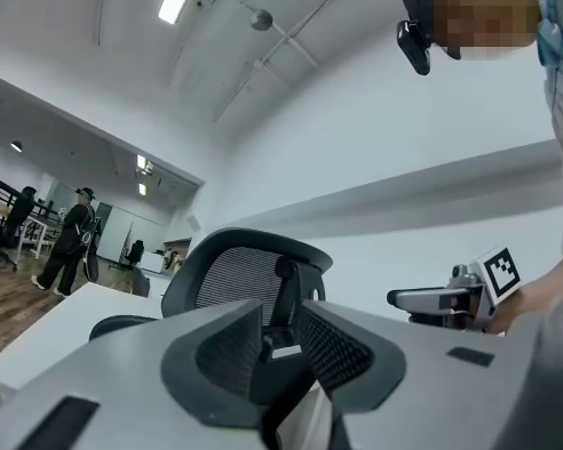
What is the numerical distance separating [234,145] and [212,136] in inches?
14.67

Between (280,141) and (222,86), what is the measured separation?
63.54 inches

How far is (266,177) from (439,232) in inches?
44.61

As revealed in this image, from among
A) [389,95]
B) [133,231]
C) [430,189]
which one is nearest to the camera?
[430,189]

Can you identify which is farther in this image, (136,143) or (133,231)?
(133,231)

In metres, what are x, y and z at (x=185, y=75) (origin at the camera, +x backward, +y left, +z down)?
(-1.771, 1.348, -2.091)

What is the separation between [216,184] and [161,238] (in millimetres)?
4779

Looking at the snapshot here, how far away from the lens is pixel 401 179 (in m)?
0.56

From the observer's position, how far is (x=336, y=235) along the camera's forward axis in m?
0.86

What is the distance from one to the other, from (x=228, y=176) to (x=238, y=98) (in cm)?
109.4

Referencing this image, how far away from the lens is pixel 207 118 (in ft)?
7.73

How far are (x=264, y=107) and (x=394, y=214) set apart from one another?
2184 mm

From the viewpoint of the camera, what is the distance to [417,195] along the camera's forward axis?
613mm

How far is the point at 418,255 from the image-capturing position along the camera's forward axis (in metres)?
0.55

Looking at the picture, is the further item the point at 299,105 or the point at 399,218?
the point at 299,105

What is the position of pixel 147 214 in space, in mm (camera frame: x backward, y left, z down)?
(-5042, 4591, -348)

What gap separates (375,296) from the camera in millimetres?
615

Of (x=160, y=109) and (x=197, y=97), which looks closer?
(x=160, y=109)

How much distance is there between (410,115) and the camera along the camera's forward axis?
56.5cm

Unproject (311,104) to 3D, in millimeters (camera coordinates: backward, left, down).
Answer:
(-1217, -246, -980)

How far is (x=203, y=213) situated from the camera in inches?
84.40

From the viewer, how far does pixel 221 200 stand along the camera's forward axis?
1.93 metres

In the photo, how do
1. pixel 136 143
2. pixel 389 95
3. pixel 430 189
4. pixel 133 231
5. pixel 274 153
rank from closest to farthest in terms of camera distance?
pixel 430 189, pixel 389 95, pixel 274 153, pixel 136 143, pixel 133 231
